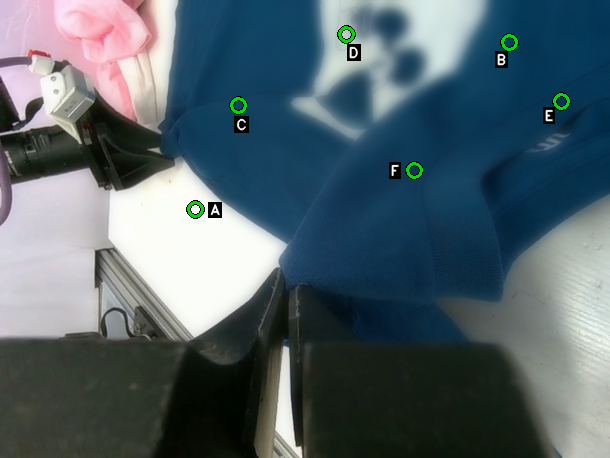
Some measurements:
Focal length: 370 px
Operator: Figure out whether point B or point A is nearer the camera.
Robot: Looks like point B.
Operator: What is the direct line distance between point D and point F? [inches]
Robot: Roughly 7.7 in in a straight line.
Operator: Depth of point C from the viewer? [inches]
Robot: 16.0 in from the camera.
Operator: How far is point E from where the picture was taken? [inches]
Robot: About 8.0 in from the camera.
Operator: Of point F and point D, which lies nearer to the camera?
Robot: The nearer one is point F.
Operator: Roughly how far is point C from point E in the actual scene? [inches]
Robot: They're about 11.9 in apart.
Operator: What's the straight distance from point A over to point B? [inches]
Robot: They're about 16.8 in apart.
